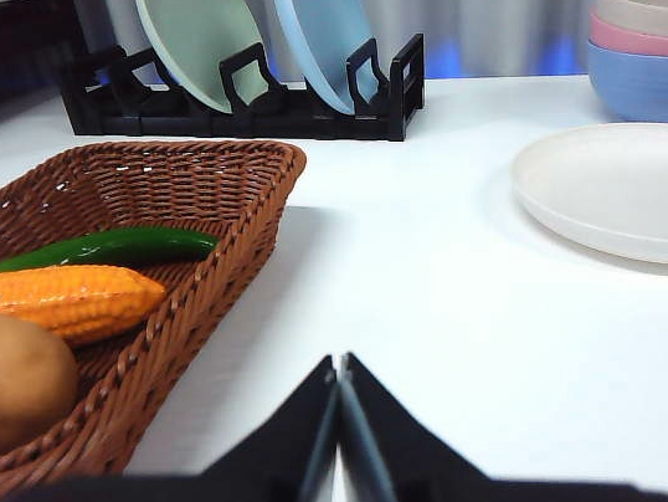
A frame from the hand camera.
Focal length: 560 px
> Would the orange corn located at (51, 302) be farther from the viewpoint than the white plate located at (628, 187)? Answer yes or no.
No
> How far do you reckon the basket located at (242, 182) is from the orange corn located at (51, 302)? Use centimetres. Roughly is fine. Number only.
17
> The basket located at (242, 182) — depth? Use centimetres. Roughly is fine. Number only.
41
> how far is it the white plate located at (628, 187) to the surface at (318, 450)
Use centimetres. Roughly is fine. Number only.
41
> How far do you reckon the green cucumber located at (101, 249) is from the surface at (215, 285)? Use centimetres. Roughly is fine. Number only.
11
